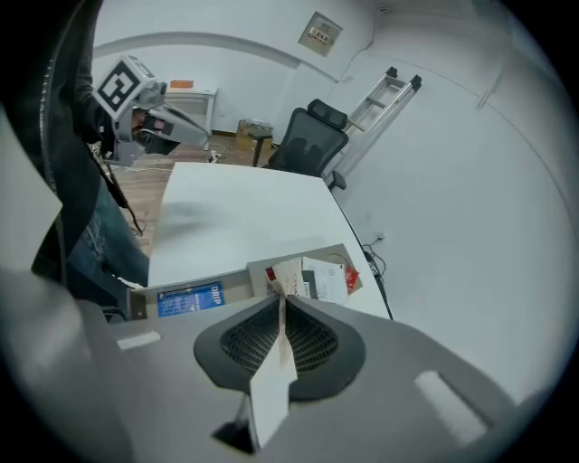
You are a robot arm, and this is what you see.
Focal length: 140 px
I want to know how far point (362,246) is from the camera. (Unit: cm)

Approximately 160.9 centimetres.

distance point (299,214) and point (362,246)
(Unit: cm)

Approximately 152.4 centimetres.

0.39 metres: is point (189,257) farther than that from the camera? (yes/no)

No.

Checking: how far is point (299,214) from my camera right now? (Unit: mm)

Approximately 431 millimetres.

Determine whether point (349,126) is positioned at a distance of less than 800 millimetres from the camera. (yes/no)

No.

